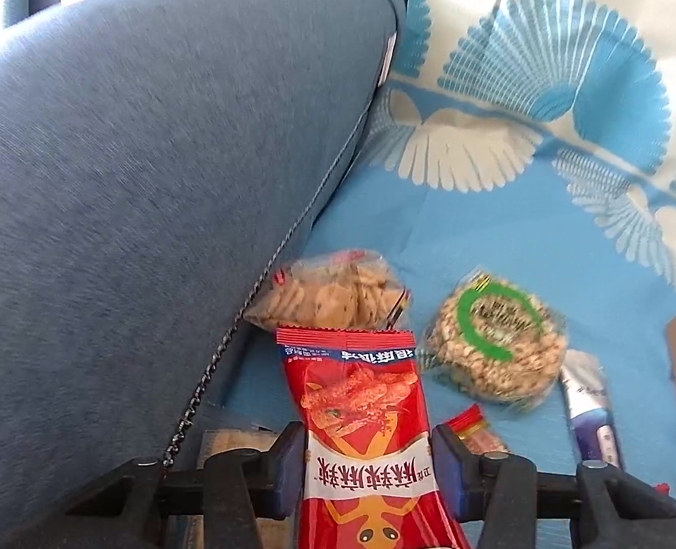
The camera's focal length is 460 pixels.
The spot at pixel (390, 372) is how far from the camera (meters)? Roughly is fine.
The camera sees the spot at pixel (390, 372) at a depth of 0.18 meters.
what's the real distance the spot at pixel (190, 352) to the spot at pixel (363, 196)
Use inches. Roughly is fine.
A straight line from the spot at pixel (190, 352) to the spot at pixel (363, 196) would be 9 inches long.
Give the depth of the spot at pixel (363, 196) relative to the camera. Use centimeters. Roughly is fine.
Relative to the camera, the spot at pixel (363, 196) sits at a depth of 37 centimeters.
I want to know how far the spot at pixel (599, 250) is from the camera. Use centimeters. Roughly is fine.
The spot at pixel (599, 250) has a depth from the camera of 36 centimeters.
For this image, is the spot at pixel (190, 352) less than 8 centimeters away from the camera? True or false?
False
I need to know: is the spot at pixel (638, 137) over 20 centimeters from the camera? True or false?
True
